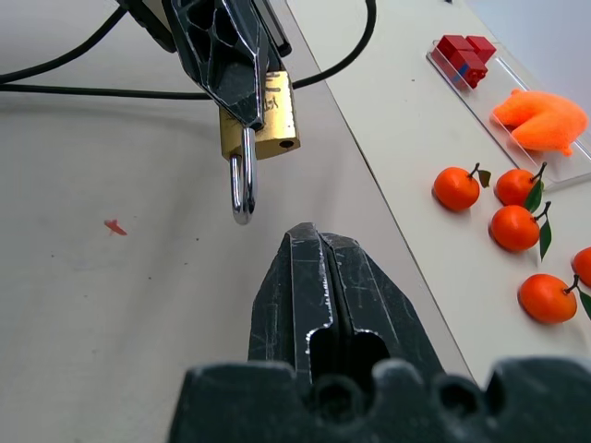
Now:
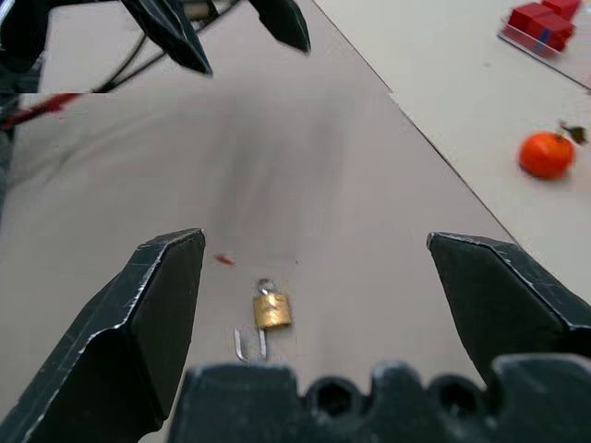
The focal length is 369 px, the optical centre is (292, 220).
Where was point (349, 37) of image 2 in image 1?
[294, 11]
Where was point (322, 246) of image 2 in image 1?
[230, 229]
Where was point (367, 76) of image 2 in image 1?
[304, 57]
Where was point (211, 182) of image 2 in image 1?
[113, 130]
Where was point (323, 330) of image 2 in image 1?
[217, 320]
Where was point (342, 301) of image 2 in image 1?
[242, 291]
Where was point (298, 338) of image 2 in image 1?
[188, 326]
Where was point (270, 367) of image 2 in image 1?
on the gripper
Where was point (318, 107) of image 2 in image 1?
hidden
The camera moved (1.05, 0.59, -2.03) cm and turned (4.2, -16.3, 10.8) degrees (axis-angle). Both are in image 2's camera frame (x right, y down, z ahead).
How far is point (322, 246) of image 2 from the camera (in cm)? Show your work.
In image 1: (230, 229)
Lens distortion: small
Without the rotation = (230, 229) rotated by (-4.2, 16.3, -10.8) degrees = (340, 258)
Shift in x = 340 - 322 = 18 px
Pixels from centre = 340 - 292 = 48 px
Depth = (focal length × move right - pixels from centre × move ahead) / shift = (369 × 1.05 - 48 × (-2.03)) / 18 = (387.45 - (-97.44)) / 18 = 484.89 / 18 = 26.9 cm
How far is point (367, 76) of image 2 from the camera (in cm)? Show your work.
In image 1: (304, 57)
Lens distortion: small
Without the rotation = (304, 57) rotated by (-4.2, 16.3, -10.8) degrees = (381, 73)
Shift in x = 381 - 367 = 14 px
Pixels from centre = 381 - 292 = 89 px
Depth = (focal length × move right - pixels from centre × move ahead) / shift = (369 × 1.05 - 89 × (-2.03)) / 14 = (387.45 - (-180.67)) / 14 = 568.12 / 14 = 40.6 cm
